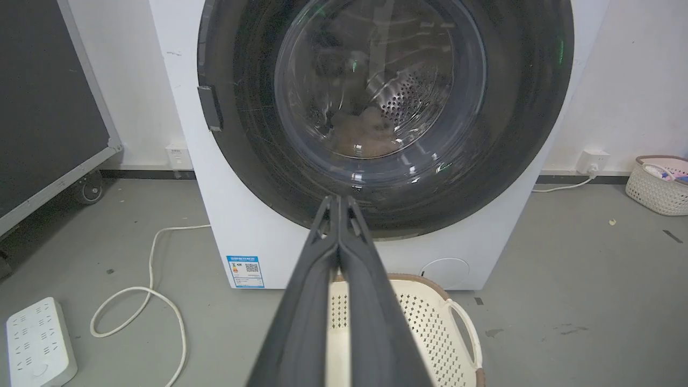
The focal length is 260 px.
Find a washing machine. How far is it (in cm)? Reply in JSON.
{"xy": [383, 101], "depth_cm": 42.6}
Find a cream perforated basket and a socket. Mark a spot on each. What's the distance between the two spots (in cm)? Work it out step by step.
Cream perforated basket: pixel (454, 371), depth: about 42.8 cm
Socket: pixel (591, 157), depth: about 102.0 cm
Gap across the image: about 92.1 cm
Depth gap = 102.0 - 42.8 = 59.2 cm
Straight-line distance = sqrt(gap across the image^2 + depth gap^2) = sqrt(92.1^2 + 59.2^2) = 109.5 cm
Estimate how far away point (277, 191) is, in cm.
43.5
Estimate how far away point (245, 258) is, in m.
0.569
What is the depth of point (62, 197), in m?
0.939
